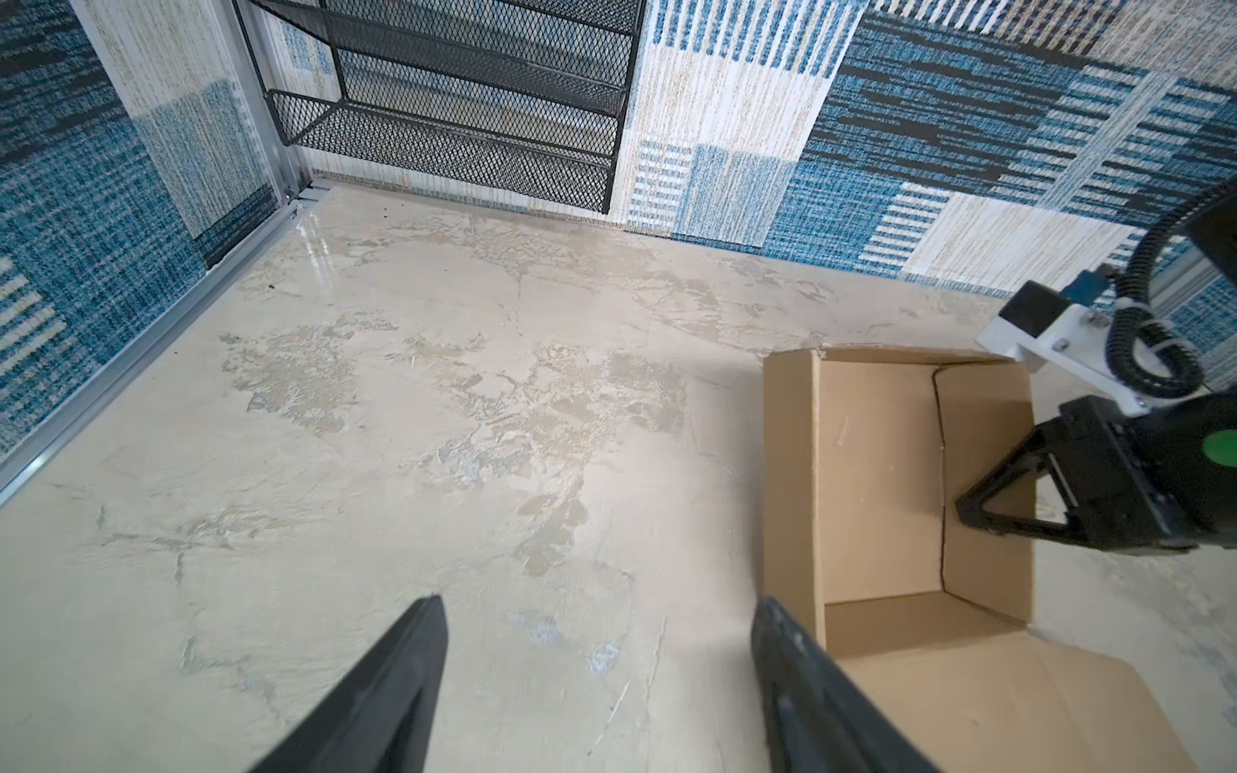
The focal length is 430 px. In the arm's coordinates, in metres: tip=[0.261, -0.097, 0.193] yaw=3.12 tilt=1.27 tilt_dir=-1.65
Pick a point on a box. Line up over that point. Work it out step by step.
Box: pixel (886, 425)
Where the gripper would land: (531, 752)
Gap right in the picture ≈ 0.235 m
Gap up in the picture ≈ 0.165 m
Picture right, in the arm's axes = (cos(yaw), sin(yaw)) = (cos(3.12), sin(3.12)) = (-1.000, 0.022)
Picture up, in the arm's axes = (-sin(yaw), cos(yaw)) = (-0.022, -1.000)
Move = gap right * picture right + gap up * picture up = 0.235 * (-1.000, 0.022) + 0.165 * (-0.022, -1.000) = (-0.239, -0.160) m
New position = tip + move = (0.261, -0.097) + (-0.239, -0.160) = (0.022, -0.257) m
Distance to move = sqrt((-0.239)^2 + (-0.160)^2) = 0.288 m
Lined up to begin with (within 0.02 m)? 0.288 >= 0.02, so no
